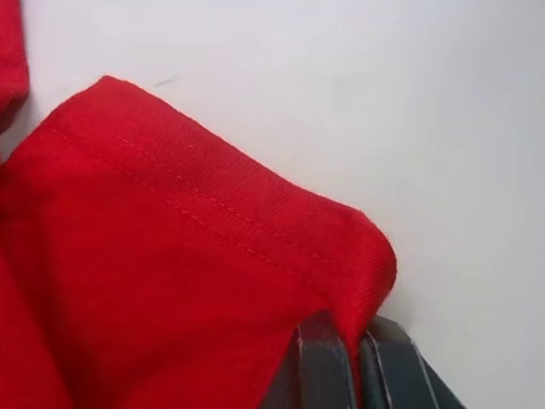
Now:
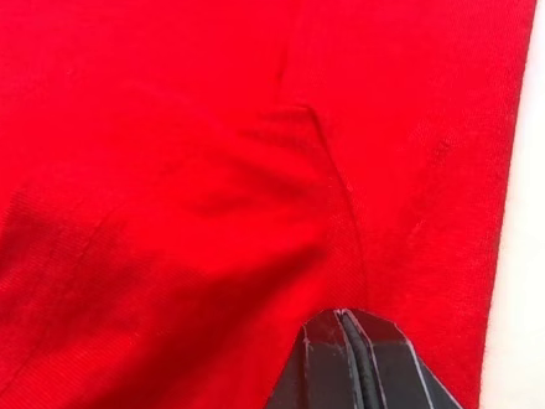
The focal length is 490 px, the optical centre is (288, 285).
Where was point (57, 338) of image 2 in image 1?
out of view
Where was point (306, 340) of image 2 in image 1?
on the gripper
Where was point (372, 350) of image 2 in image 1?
on the gripper
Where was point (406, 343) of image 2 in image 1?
on the gripper
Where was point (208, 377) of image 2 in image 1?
out of view
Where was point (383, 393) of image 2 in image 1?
on the gripper
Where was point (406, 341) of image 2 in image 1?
on the gripper
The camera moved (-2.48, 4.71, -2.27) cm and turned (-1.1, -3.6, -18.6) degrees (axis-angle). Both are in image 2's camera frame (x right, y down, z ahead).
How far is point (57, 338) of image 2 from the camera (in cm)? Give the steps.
Match in image 1: out of view, so can't triangulate
Estimated depth ≈ 9.4 cm
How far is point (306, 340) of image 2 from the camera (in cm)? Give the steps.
Match in image 1: it moves with the camera, so can't triangulate
Estimated depth ≈ 7.4 cm
